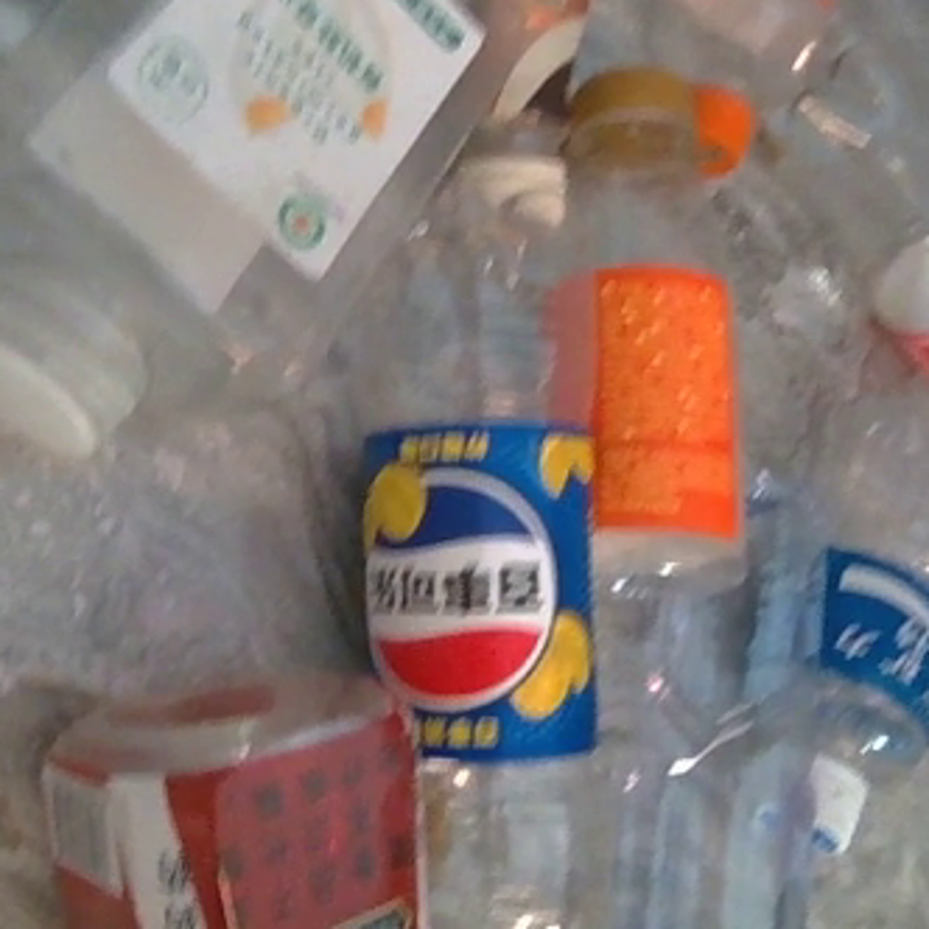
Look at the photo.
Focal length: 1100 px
jaw alignment to the boxy red-labelled bottle at x=239, y=854: Left by 3.1 cm; down by 8.5 cm
end effector to the boxy red-labelled bottle at x=239, y=854 axial: 6.8 cm
